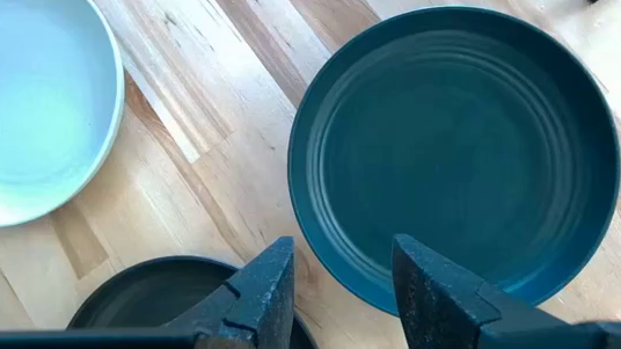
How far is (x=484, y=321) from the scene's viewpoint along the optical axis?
0.060 m

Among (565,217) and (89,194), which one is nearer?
(565,217)

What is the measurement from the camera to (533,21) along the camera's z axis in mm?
262

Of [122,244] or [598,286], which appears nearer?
[598,286]

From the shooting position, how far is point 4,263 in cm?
29.3

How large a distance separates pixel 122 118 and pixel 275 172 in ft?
0.424

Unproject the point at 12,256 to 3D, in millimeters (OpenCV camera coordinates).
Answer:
(-237, 65, 292)

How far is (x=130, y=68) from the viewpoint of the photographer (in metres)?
0.296

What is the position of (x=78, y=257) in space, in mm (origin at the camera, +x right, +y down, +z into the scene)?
(-180, 65, 286)

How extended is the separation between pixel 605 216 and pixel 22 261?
1.343 ft

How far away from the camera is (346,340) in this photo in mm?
258

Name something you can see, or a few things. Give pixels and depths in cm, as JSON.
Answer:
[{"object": "charcoal plate", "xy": [455, 152], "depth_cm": 25.1}]

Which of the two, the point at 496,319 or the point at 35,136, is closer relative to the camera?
the point at 496,319

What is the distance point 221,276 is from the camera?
25.6 centimetres

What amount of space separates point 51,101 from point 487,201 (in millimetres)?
335

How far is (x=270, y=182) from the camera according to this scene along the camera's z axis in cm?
27.4

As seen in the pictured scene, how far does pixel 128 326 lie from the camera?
10.50 inches
